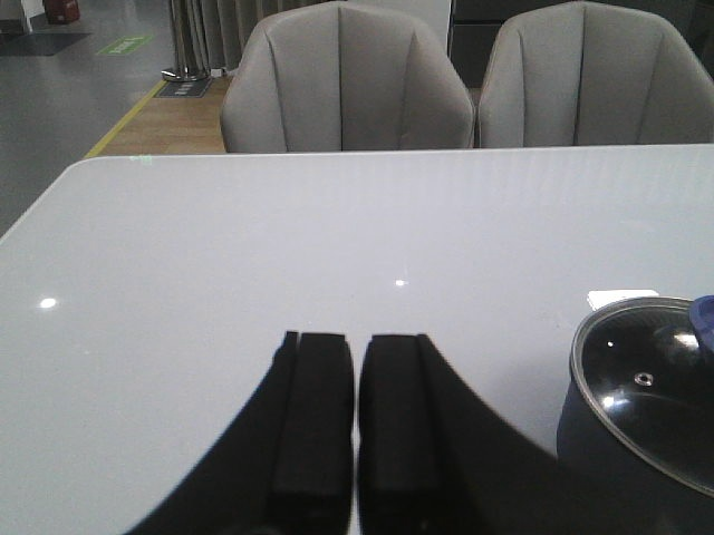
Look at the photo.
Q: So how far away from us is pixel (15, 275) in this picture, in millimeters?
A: It's roughly 590 mm from the lens.
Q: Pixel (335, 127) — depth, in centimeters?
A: The camera is 114.6 cm from pixel (335, 127).
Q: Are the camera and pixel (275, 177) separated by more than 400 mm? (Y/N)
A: Y
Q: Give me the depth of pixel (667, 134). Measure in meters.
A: The depth is 1.103 m.
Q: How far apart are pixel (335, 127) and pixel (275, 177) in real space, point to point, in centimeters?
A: 39.0 cm or so.
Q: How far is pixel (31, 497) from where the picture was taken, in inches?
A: Around 14.7 in.
